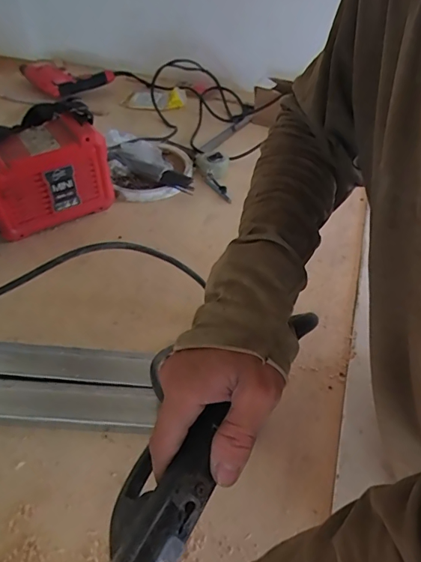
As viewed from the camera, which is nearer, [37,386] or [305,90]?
[305,90]

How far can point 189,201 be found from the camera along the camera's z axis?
0.850 meters

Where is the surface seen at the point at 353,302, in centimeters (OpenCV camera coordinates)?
(23.2, 3.4, 69.2)

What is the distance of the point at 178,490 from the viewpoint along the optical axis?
0.250 metres

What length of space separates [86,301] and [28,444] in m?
0.231

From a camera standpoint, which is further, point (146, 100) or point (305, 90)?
point (146, 100)

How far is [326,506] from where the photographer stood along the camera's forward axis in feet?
1.556

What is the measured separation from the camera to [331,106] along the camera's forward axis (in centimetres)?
35.6

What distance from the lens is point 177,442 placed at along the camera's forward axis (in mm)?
262

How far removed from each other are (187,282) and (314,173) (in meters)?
0.360

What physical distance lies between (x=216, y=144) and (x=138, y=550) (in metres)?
0.958

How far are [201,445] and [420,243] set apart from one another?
7.85 inches

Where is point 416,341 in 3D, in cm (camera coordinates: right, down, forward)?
(15.7, 4.6, 32.8)

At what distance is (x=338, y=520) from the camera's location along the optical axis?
28.1 cm

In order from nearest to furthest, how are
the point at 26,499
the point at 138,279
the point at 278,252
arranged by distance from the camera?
the point at 278,252, the point at 26,499, the point at 138,279

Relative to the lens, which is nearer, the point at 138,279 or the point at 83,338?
the point at 83,338

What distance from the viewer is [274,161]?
38.6 centimetres

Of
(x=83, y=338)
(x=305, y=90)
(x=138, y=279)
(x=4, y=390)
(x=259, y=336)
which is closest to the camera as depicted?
(x=259, y=336)

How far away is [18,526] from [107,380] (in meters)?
0.180

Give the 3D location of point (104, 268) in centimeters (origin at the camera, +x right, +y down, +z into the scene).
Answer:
(-17.9, -2.1, 72.4)

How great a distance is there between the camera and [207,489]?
0.260 meters

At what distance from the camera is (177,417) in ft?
0.843

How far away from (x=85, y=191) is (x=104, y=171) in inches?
2.02
